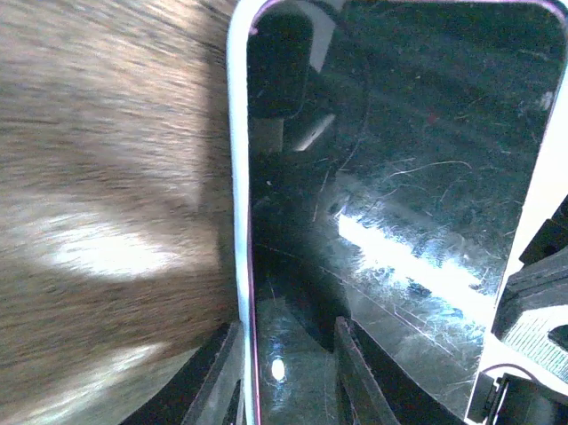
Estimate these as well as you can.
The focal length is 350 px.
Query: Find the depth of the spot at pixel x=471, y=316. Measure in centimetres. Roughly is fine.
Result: 11
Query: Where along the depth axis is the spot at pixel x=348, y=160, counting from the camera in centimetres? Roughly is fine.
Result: 9
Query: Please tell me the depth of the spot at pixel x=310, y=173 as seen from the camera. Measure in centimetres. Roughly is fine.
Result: 8
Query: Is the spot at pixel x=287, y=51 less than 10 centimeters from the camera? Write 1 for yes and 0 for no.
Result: 1
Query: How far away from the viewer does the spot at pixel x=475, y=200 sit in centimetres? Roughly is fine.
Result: 10
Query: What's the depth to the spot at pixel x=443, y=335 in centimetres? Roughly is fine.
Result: 11
